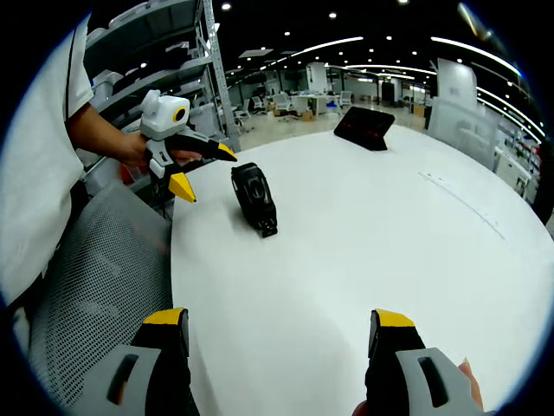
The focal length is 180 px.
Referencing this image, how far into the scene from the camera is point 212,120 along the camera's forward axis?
44.61 inches

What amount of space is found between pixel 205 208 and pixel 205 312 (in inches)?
9.18

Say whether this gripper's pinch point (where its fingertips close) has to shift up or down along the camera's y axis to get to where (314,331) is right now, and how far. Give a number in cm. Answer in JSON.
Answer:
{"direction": "down", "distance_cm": 4.8}

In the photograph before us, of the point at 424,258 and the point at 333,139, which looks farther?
the point at 333,139

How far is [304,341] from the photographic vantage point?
0.149 metres

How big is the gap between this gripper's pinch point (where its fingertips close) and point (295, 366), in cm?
7.5

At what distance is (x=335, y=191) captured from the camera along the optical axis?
1.088 feet

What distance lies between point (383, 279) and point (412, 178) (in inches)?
11.28

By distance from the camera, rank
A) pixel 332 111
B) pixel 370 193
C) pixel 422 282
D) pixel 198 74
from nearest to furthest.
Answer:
pixel 422 282
pixel 370 193
pixel 198 74
pixel 332 111

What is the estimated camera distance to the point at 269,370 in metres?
0.129

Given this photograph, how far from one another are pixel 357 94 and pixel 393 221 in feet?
20.905

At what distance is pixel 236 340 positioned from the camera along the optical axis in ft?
0.516

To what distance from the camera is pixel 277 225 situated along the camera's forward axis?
0.943ft

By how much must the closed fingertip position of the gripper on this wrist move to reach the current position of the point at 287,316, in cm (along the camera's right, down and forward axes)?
(0.5, 3.9, 4.7)

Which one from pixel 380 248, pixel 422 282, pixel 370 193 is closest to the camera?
pixel 422 282

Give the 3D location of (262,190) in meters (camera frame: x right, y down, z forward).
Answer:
(-0.024, -0.044, 0.267)

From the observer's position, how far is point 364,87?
14.208 ft

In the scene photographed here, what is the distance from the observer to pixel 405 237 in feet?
0.711

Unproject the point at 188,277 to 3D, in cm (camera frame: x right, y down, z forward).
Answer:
(-13.0, 8.3, 23.1)

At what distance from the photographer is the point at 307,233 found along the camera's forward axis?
0.863ft

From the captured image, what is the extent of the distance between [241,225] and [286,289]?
0.475ft

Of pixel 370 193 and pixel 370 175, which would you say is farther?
pixel 370 175

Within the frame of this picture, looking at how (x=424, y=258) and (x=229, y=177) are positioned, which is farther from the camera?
(x=229, y=177)

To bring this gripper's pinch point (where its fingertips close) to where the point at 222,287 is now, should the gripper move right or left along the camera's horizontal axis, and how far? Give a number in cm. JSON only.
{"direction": "left", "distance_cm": 7.6}

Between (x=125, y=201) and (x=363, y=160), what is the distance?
21.30 inches

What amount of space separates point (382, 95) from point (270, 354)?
6.868 meters

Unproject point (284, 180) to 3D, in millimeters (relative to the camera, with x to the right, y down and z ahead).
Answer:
(11, -85, 394)
